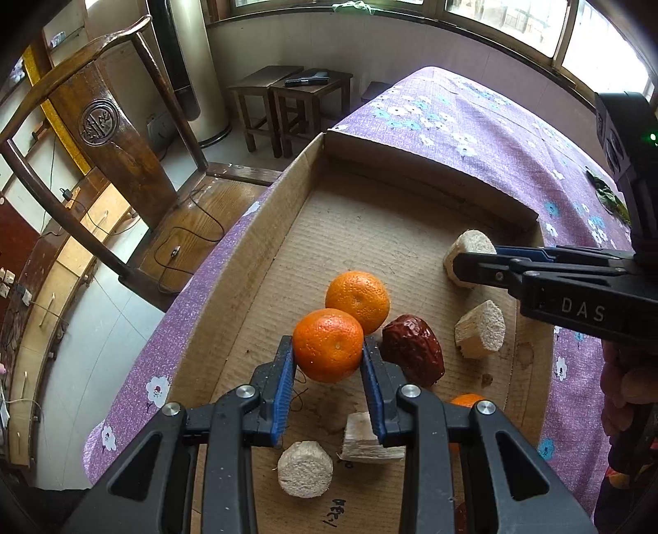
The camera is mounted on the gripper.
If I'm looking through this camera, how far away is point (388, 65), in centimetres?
92.3 centimetres from the camera.
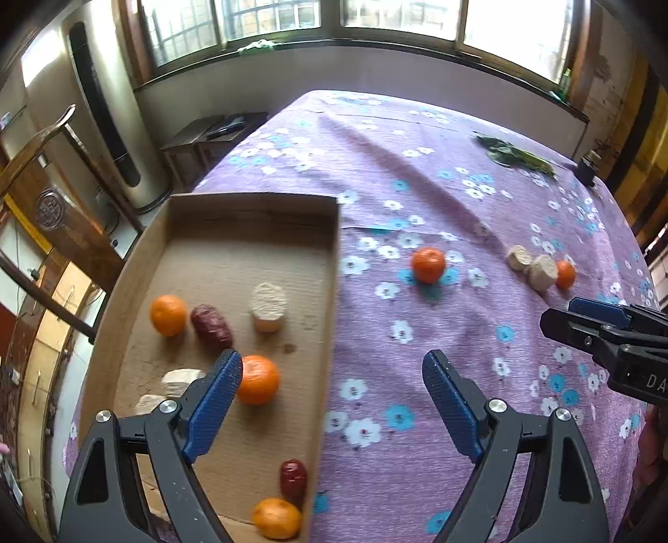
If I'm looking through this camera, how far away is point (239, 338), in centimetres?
20.3 centimetres from the camera.
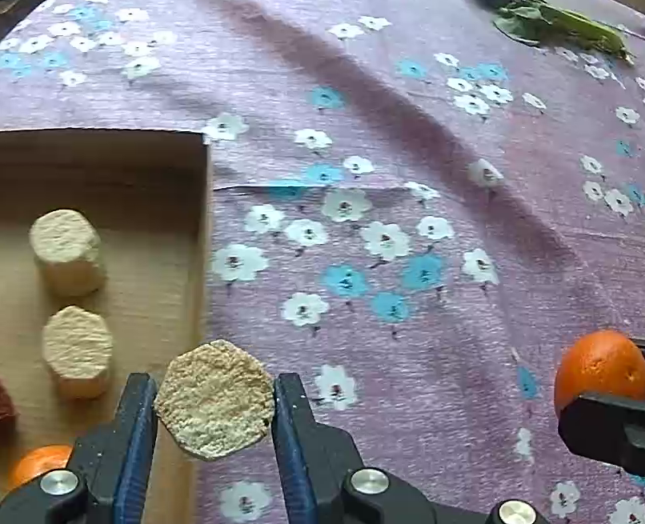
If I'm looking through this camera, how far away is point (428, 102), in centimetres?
33.9 centimetres from the camera.
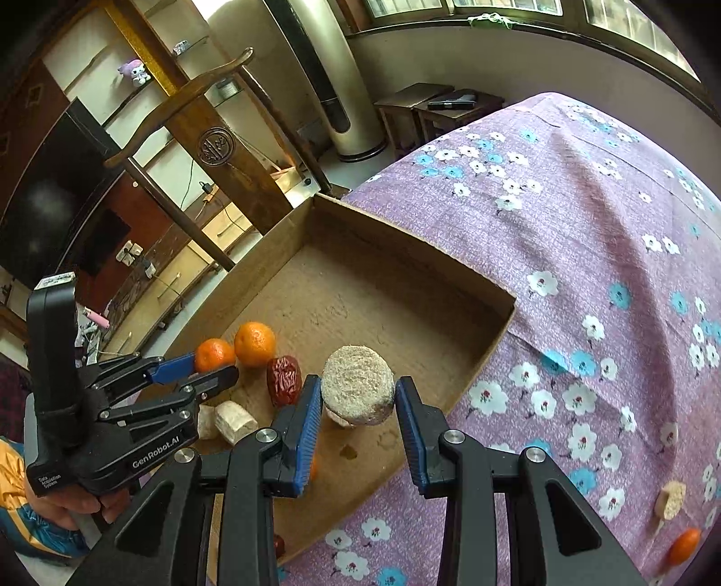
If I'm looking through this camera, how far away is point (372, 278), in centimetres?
22.7 centimetres from the camera.
